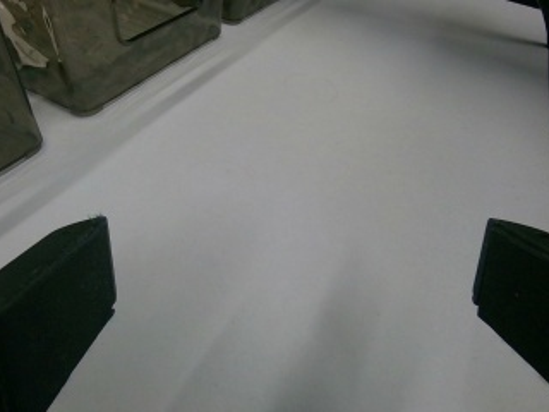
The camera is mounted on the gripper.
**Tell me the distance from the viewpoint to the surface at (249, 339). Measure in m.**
Roughly 0.14 metres.

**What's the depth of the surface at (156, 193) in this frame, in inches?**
Roughly 7 inches.

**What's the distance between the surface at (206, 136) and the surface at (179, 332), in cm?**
Roughly 12 centimetres.

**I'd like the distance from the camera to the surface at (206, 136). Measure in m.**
Roughly 0.22 metres.

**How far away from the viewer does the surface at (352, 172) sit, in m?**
Roughly 0.22 metres.

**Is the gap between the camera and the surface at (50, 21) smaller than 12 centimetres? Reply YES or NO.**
NO.

